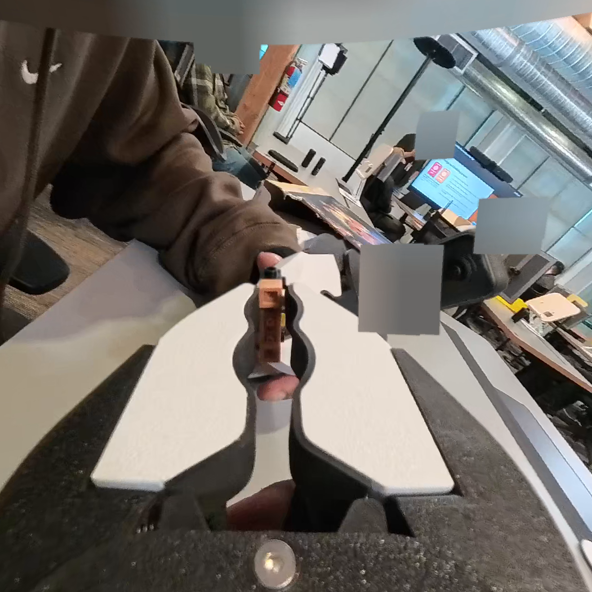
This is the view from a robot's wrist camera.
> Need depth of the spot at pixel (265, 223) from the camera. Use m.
roughly 0.329m
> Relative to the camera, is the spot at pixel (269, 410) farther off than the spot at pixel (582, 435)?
no
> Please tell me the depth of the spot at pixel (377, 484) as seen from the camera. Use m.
roughly 0.064m
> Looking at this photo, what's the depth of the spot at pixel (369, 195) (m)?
roughly 4.241m
